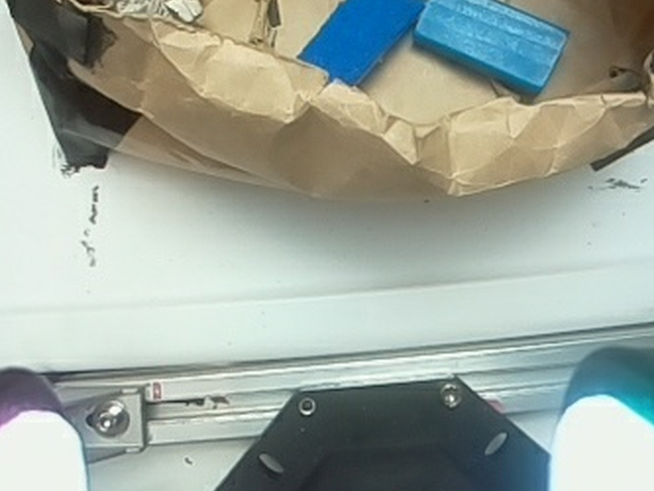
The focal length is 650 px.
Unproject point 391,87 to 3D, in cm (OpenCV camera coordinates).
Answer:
(3.0, -7.1, 29.1)

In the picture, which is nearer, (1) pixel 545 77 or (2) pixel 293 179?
(2) pixel 293 179

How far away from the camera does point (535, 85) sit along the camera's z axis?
0.898 ft

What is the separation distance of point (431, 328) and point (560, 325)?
0.057 metres

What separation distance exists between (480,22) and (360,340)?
14.9 centimetres

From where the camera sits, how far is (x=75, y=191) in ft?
0.957

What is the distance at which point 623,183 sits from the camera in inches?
11.54

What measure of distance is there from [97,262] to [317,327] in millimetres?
104

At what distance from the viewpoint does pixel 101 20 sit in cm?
16.8

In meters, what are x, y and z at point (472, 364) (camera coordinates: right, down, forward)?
(0.064, 0.052, 0.293)

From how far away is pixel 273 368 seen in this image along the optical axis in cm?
29.3

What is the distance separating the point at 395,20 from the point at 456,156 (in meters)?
0.118

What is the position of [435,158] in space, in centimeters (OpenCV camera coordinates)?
(3.0, -2.4, 18.0)

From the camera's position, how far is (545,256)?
293 mm

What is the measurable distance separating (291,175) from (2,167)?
0.550ft

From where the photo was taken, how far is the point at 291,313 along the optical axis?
292mm

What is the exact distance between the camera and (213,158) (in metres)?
0.205

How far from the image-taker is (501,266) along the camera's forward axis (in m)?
0.293

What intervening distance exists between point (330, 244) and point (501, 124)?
0.402 ft

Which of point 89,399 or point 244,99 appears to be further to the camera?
point 89,399
